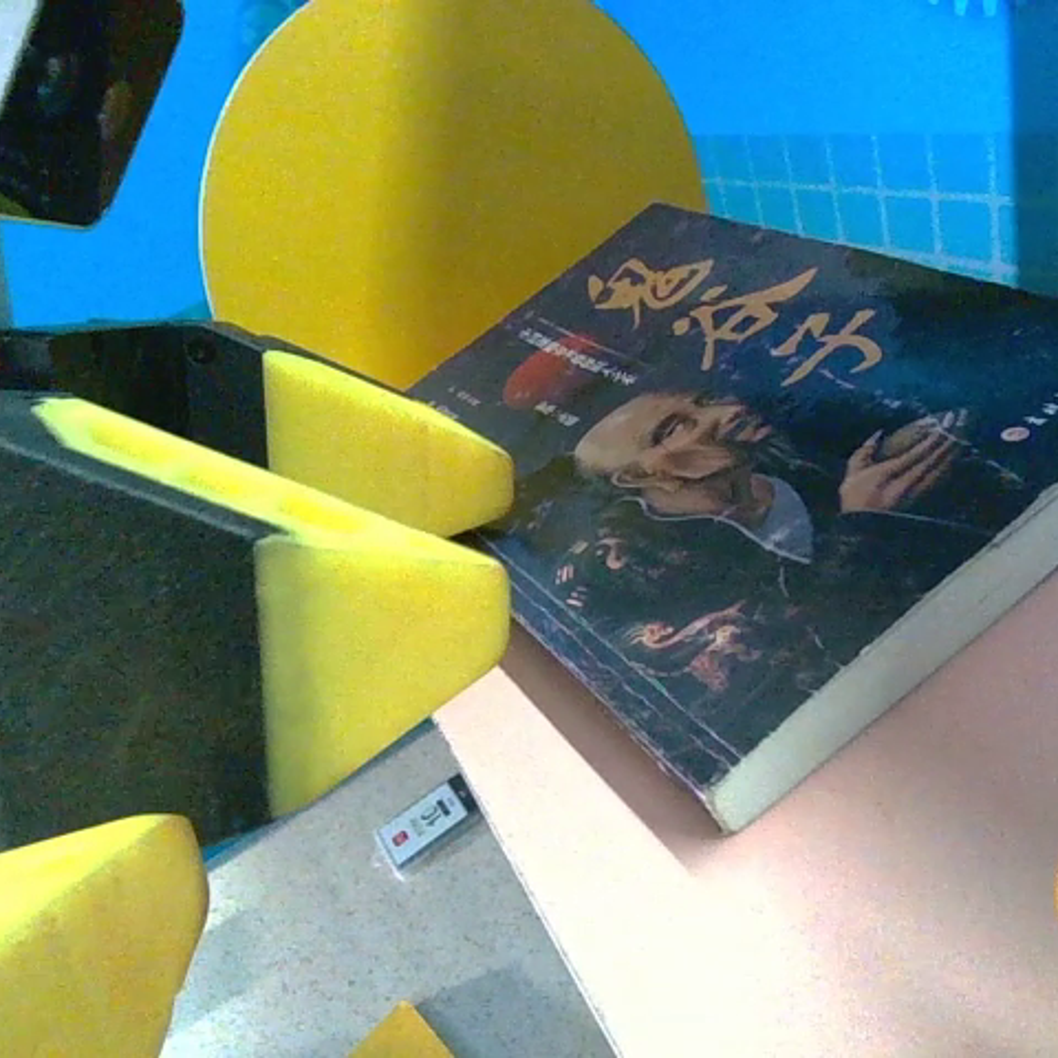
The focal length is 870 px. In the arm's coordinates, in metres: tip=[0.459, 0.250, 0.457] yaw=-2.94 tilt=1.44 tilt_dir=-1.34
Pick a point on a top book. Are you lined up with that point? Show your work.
Top book: pixel (832, 466)
Going straight down, the gripper lands at: (711, 1038)
Offset right in the image ≈ 0.040 m
Offset up in the image ≈ 0.103 m
Image right, in the arm's axes = (cos(yaw), sin(yaw)) = (cos(-2.94), sin(-2.94)) = (-0.980, -0.200)
Image up, in the arm's axes = (-sin(yaw), cos(yaw)) = (0.200, -0.980)
Move = offset right × image right + offset up × image up = 0.040 × (-0.980, -0.200) + 0.103 × (0.200, -0.980) = (-0.019, -0.109) m
Goal = tip + move = (0.459, 0.250) + (-0.019, -0.109) = (0.440, 0.141) m
Distance to move = √((-0.019)² + (-0.109)²) = 0.111 m
Lined up (within 0.02 m)? 0.111 ≥ 0.02, so no
